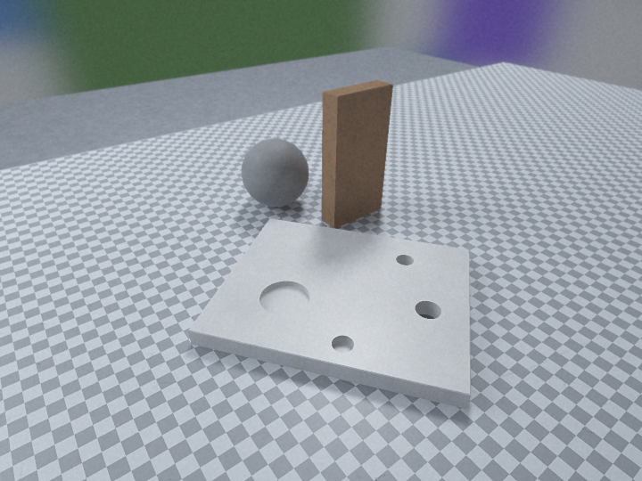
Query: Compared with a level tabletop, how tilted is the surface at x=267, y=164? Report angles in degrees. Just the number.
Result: 51
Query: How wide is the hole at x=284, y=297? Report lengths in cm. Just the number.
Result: 3.1
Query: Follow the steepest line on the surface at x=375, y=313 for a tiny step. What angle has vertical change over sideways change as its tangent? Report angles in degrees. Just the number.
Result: 0
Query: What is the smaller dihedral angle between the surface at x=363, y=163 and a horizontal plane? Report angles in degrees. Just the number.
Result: 90
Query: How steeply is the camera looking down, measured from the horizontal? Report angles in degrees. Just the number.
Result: 35
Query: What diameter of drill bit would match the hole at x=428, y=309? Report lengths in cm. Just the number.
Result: 1.6
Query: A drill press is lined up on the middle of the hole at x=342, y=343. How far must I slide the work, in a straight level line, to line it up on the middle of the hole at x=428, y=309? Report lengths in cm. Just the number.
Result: 5.9
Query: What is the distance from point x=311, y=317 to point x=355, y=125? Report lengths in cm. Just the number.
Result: 14.6
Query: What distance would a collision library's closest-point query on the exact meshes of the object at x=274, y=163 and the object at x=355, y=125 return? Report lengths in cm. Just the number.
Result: 2.2
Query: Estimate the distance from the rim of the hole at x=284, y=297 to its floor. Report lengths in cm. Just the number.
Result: 0.4
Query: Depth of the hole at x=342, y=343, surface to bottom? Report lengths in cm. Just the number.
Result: 0.5
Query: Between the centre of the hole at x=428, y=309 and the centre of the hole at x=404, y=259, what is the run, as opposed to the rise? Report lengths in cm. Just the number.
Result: 5.0
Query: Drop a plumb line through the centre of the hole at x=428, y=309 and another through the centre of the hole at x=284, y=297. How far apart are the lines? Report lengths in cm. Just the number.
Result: 8.8
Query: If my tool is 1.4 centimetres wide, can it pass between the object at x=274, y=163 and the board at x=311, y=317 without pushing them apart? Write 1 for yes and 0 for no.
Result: 1
